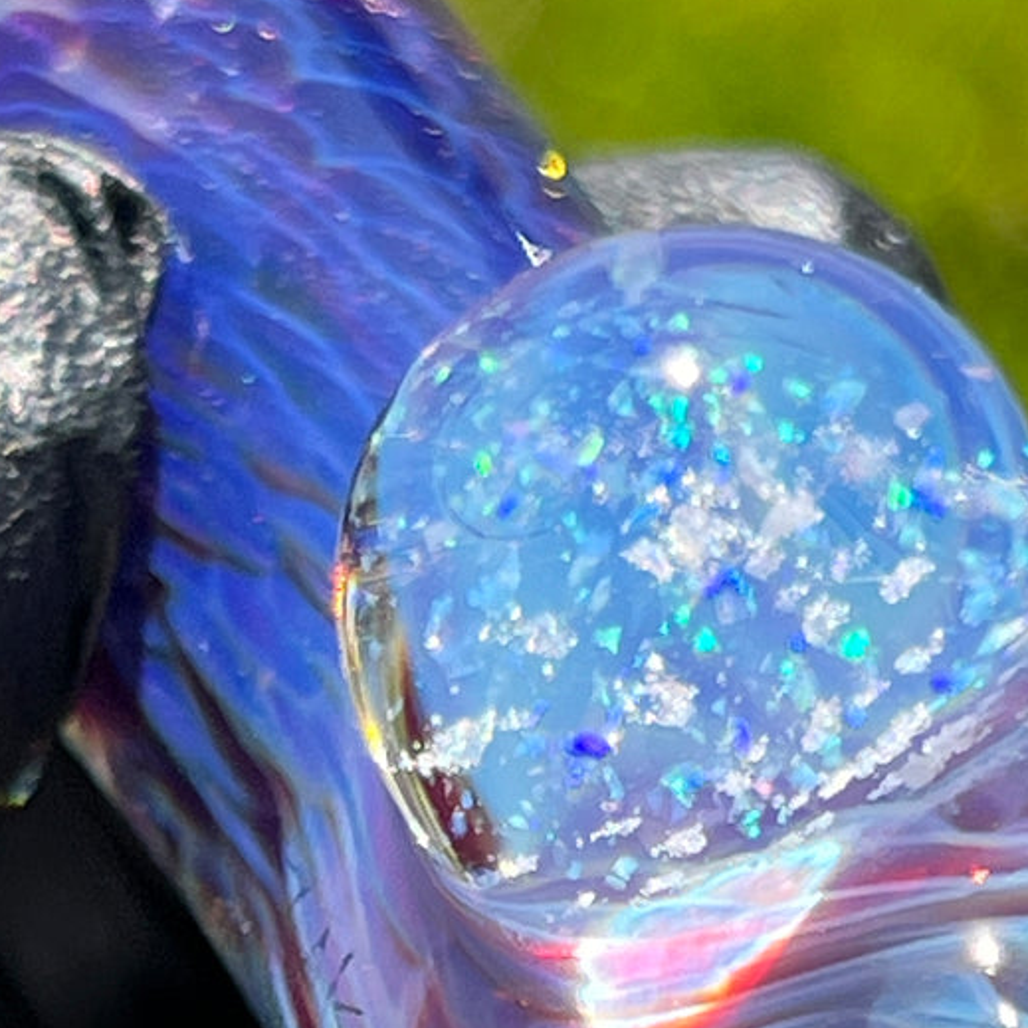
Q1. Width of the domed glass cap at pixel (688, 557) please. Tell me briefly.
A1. I'd say 0.021 metres.

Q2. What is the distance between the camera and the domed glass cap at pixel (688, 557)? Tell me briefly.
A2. Estimated at 0.084 metres.

